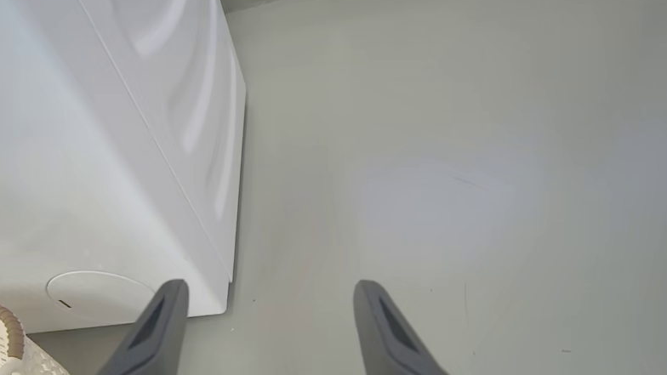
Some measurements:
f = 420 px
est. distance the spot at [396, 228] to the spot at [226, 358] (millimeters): 230
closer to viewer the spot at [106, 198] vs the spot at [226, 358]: spot at [106, 198]
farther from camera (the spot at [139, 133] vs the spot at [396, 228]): spot at [396, 228]
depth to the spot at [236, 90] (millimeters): 584
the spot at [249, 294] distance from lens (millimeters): 441
